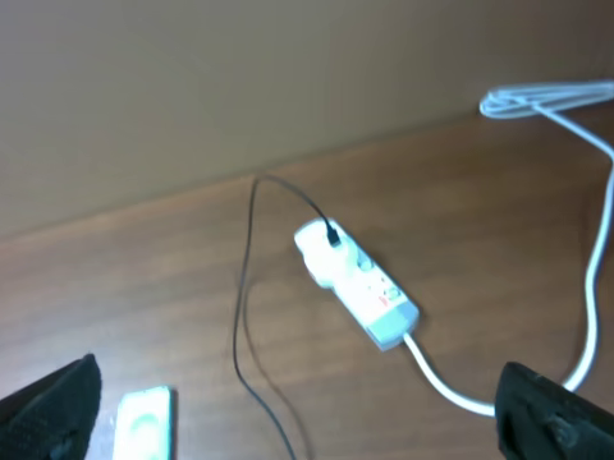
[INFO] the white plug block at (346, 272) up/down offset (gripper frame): down: 204 millimetres
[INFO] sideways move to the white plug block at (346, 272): right: 60 millimetres
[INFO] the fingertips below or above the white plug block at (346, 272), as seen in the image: below
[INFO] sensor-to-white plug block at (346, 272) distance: 539 millimetres
